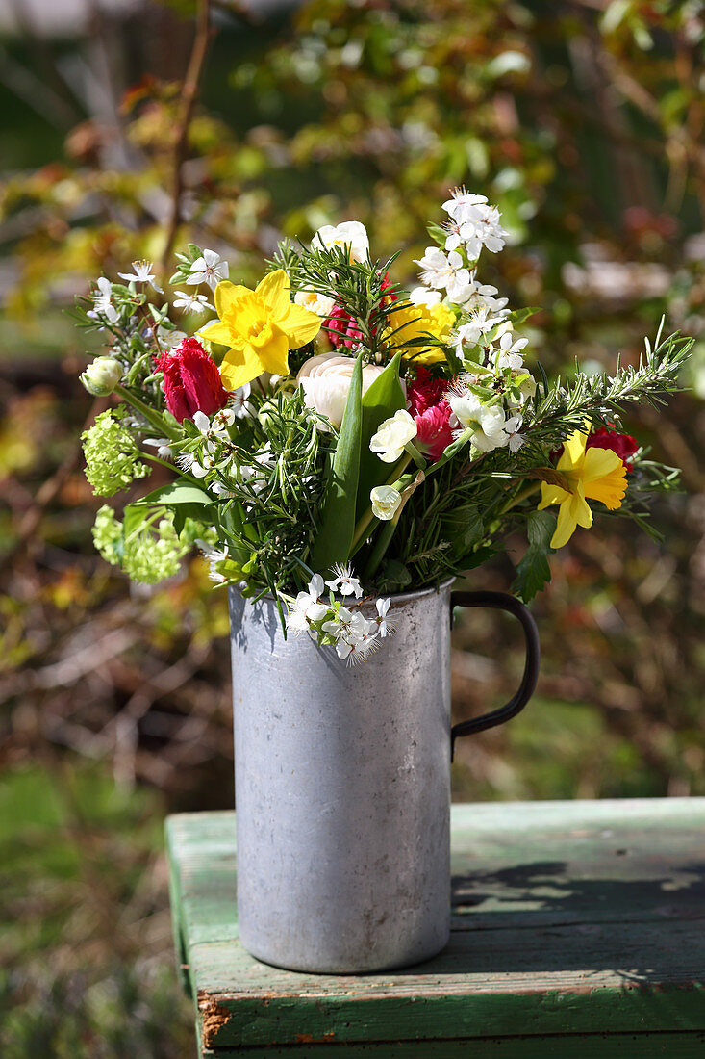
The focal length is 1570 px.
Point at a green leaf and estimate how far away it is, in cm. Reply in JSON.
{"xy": [342, 483], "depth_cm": 84.7}
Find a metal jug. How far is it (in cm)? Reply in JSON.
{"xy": [349, 785], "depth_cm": 89.0}
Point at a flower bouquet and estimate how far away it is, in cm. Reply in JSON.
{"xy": [349, 539], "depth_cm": 85.4}
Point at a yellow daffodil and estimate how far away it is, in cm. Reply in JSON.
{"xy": [583, 486], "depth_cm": 85.8}
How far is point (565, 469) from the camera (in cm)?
86.0
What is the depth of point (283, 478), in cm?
83.0
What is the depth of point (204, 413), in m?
0.855
